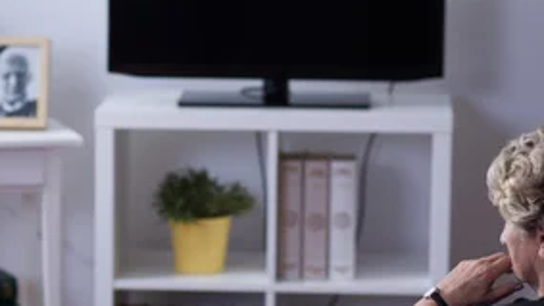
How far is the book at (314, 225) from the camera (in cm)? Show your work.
Edge pixels: (316, 155), (315, 280)
Real size ≈ 32.7 cm
Size in the image = √((316 - 315)² + (280 - 155)²) = 125 px
Focal length ≈ 1730 px
Depth = focal length · real size / size in the image = 1730 · 32.7 / 125 = 452.6 cm
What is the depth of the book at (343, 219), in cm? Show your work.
Edge pixels: (344, 157), (342, 280)
Real size ≈ 32.3 cm
Size in the image = √((344 - 342)² + (280 - 157)²) = 123 px
Depth = focal length · real size / size in the image = 1730 · 32.3 / 123 = 454.3 cm
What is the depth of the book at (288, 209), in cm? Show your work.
Edge pixels: (291, 153), (288, 280)
Real size ≈ 33.2 cm
Size in the image = √((291 - 288)² + (280 - 153)²) = 127 px
Depth = focal length · real size / size in the image = 1730 · 33.2 / 127 = 452.3 cm
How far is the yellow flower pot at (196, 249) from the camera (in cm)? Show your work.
Edge pixels: (168, 224), (231, 224)
Real size ≈ 16.8 cm
Size in the image = 231 - 168 = 63 px
Depth = focal length · real size / size in the image = 1730 · 16.8 / 63 = 461.3 cm
